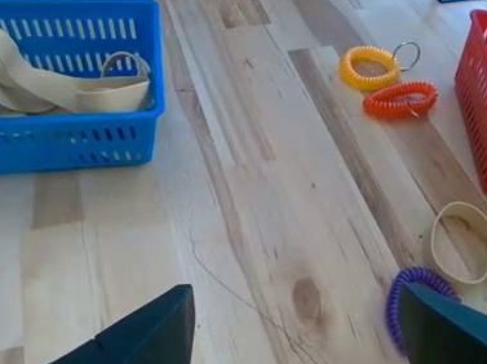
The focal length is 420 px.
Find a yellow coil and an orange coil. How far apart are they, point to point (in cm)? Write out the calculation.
Yellow coil: at (367, 84), depth ≈ 34.6 cm
Orange coil: at (388, 105), depth ≈ 33.0 cm
Gap in the image plane ≈ 2.5 cm
Depth gap = 34.6 − 33.0 = 1.6 cm
Total distance = √(gap in the image plane² + depth gap²) = √(2.5² + 1.6²) = 3.0 cm
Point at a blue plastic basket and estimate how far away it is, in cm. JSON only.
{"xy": [69, 31], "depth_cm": 29.1}
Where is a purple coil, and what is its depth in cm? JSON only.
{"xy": [416, 274], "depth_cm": 25.7}
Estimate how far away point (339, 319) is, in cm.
24.4
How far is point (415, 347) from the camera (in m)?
0.096
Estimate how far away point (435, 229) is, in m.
0.285
